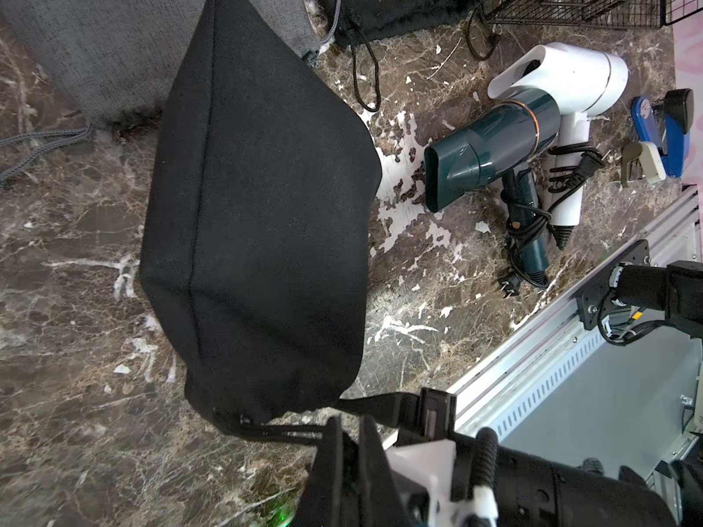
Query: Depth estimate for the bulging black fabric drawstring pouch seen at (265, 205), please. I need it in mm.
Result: Estimated at 162 mm.
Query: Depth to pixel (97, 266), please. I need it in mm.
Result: Roughly 221 mm.
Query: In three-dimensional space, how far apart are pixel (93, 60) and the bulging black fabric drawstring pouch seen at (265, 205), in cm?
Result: I'd say 15.5 cm.
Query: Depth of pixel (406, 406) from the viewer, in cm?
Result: I'd say 19.3 cm.
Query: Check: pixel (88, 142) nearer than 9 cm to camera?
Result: No.
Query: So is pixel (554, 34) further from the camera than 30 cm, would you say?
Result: Yes.
